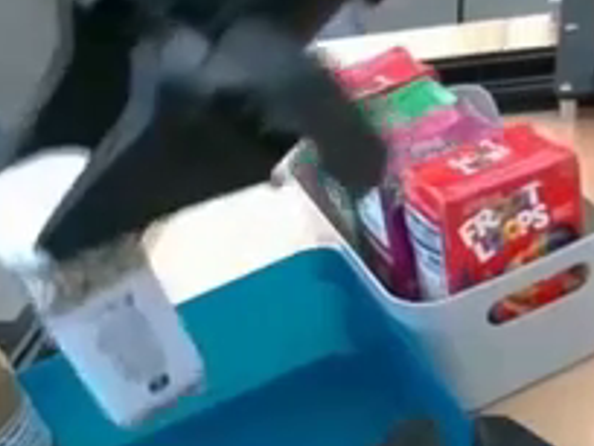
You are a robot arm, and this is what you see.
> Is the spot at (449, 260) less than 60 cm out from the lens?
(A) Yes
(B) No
(A)
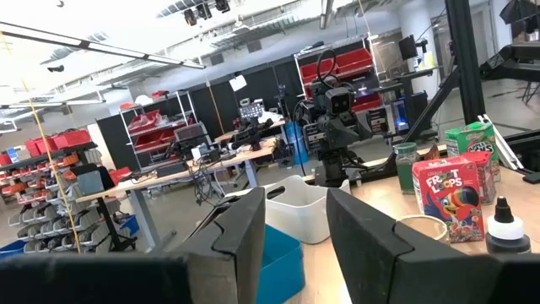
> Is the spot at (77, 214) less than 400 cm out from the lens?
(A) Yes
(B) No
(A)
